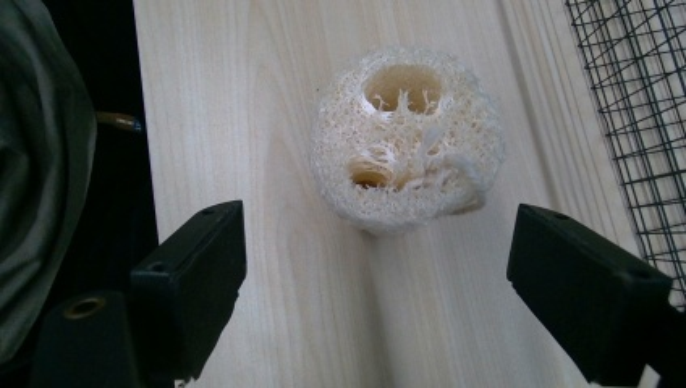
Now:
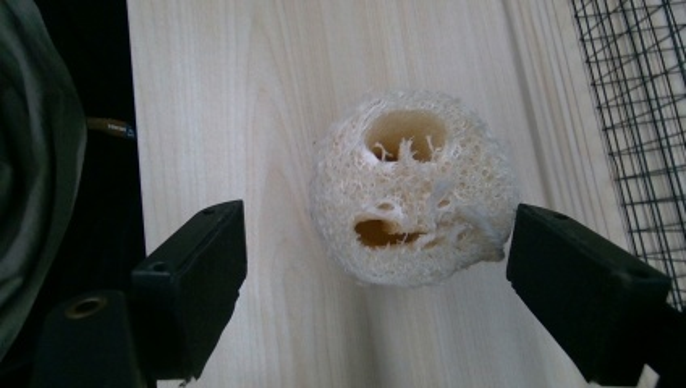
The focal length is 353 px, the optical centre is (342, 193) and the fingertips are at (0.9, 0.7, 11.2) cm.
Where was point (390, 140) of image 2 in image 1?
[388, 93]
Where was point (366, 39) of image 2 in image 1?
[360, 15]
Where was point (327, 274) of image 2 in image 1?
[330, 236]
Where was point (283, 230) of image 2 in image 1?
[286, 196]
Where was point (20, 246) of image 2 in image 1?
[37, 231]
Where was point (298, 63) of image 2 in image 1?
[295, 40]
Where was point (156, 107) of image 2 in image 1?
[162, 86]
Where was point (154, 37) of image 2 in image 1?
[158, 20]
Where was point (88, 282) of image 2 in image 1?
[101, 267]
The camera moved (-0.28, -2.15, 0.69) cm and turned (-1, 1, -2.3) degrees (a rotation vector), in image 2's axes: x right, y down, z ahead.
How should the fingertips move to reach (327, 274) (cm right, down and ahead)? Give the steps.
Same point in image 1: (330, 236)
Lens distortion: small
Corrected for the turn = (330, 236) rotated by (1, -1, 2.3) degrees = (322, 229)
Disparity in y = 229 - 274 = -45 px
Pixels from centre = 229 - 193 = 36 px
Depth = (focal length × move down - pixels from centre × move ahead) / disparity = (353 × (-2.15) - 36 × 0.69) / (-45) = (-758.95 - 24.84) / (-45) = -783.79 / (-45) = 17.4 cm
Right of the camera = (x - centre x) × depth / focal length = (327 - 342) × 17.4 / 353 = -0.7 cm
Down from the camera = (y - centre y) × depth / focal length = (274 - 193) × 17.4 / 353 = 4.0 cm
From the fingertips = (right, down, depth) - fingertips = (-0.7, 4.0, 17.4) - (0.9, 0.7, 11.2) = (-1.6, 3.3, 6.2) cm
Is that point where the fingertips would close? no
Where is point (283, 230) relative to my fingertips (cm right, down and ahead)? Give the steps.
Same point in image 1: (286, 196)
Lens distortion: small
Corrected for the turn = (286, 196) rotated by (1, -1, 2.3) degrees = (280, 187)
Disparity in y = 187 - 230 = -43 px
Pixels from centre = 187 - 193 = -6 px
Depth = (focal length × move down - pixels from centre × move ahead) / disparity = (353 × (-2.15) - (-6) × 0.69) / (-43) = (-758.95 - (-4.14)) / (-43) = -754.81 / (-43) = 17.6 cm
Right of the camera = (x - centre x) × depth / focal length = (283 - 342) × 17.6 / 353 = -2.9 cm
Down from the camera = (y - centre y) × depth / focal length = (230 - 193) × 17.6 / 353 = 1.8 cm
From the fingertips = (right, down, depth) - fingertips = (-2.9, 1.8, 17.6) - (0.9, 0.7, 11.2) = (-3.8, 1.1, 6.4) cm
Is that point where the fingertips would close? no
